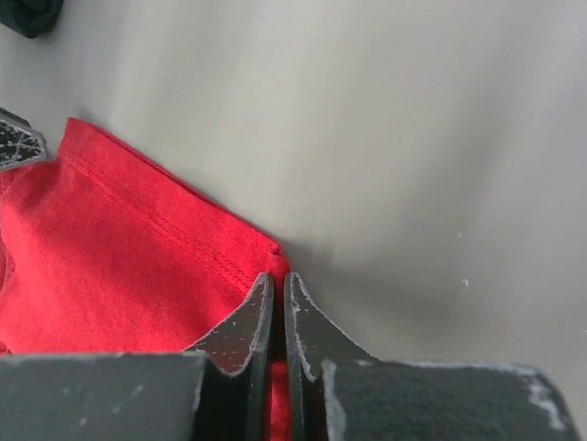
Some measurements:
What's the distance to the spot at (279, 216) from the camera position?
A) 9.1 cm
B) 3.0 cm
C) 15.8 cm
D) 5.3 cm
C

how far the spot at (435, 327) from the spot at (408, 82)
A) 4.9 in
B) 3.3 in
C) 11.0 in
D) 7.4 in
B

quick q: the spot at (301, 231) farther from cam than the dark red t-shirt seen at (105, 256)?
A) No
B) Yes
A

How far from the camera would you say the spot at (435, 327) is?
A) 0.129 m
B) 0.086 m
A

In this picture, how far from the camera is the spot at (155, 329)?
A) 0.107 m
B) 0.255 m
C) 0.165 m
C

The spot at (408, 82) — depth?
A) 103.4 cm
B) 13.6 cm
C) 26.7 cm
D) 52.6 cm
B

